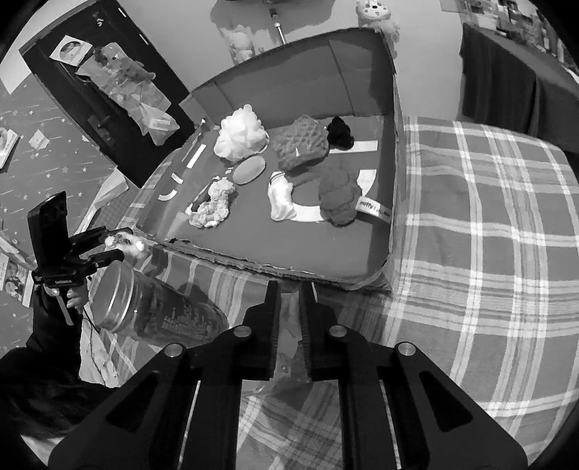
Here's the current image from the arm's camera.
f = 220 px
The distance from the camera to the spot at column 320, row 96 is 28.9cm.
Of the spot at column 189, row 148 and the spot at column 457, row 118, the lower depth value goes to the spot at column 189, row 148.
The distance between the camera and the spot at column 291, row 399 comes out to 14.6cm.
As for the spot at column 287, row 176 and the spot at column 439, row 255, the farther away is the spot at column 287, row 176.
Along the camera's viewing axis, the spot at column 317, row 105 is 30.6cm out.
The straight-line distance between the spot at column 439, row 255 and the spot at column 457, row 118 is 129.1cm.
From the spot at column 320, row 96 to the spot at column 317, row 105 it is 1.8cm.
